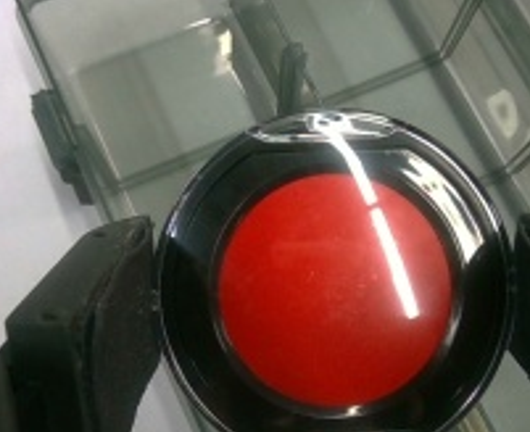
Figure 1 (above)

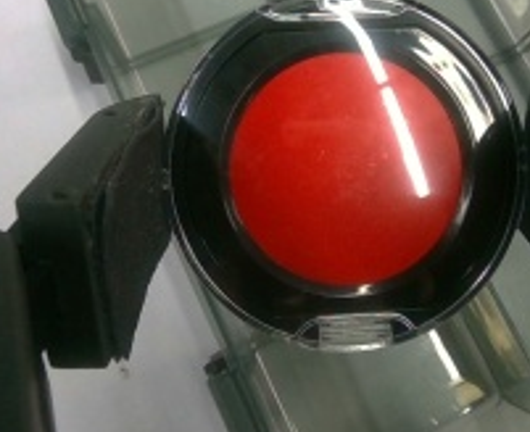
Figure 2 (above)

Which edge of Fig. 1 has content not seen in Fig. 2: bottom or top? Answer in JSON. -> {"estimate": "top"}
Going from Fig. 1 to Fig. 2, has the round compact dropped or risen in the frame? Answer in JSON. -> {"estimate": "risen"}
